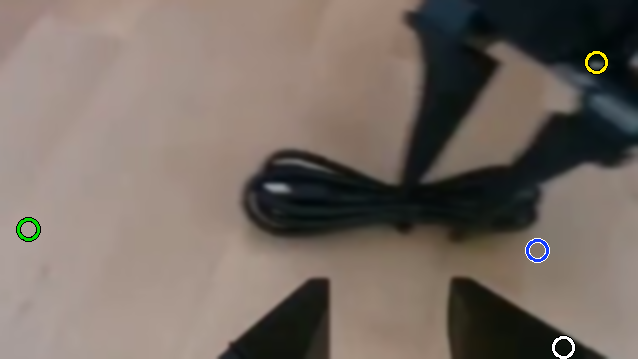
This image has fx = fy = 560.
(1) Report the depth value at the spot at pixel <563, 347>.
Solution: 74 mm.
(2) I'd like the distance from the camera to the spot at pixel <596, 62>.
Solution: 203 mm.
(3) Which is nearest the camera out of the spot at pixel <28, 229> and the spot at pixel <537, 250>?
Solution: The spot at pixel <28, 229>.
